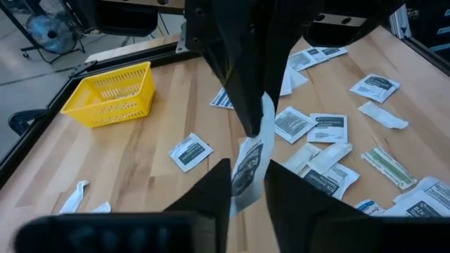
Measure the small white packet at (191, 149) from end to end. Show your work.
True span ≈ 5.0 cm
Edges: (176, 163), (202, 141)
Apparent span = √((202 − 176)² + (163 − 141)²) = 34 px
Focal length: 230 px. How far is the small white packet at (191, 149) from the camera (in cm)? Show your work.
Distance from the camera = focal length × true span / apparent span = 230 × 5.0 / 34 = 33.8 cm
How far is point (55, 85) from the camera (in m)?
2.665
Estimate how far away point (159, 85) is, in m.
0.490
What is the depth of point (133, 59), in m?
0.595
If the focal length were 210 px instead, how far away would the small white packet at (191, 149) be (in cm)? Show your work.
Distance from the camera = focal length × true span / apparent span = 210 × 5.0 / 34 = 30.9 cm
